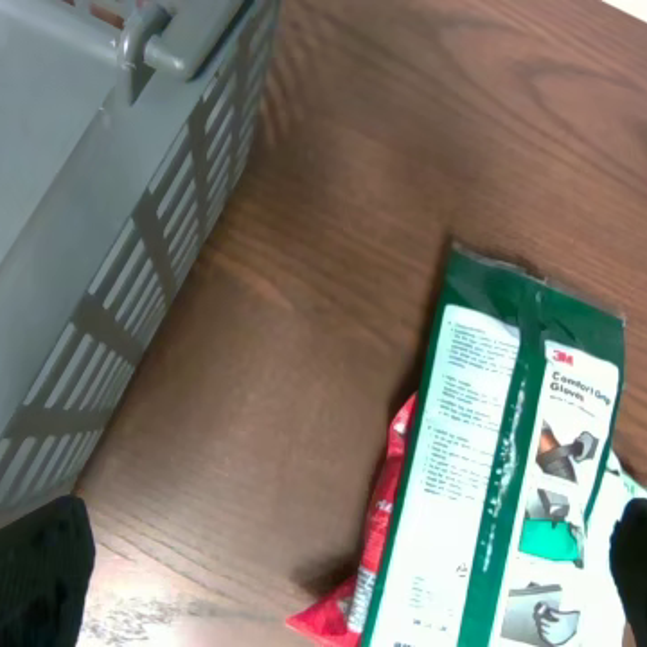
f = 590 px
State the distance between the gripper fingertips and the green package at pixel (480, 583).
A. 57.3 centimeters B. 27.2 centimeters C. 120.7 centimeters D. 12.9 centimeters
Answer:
B
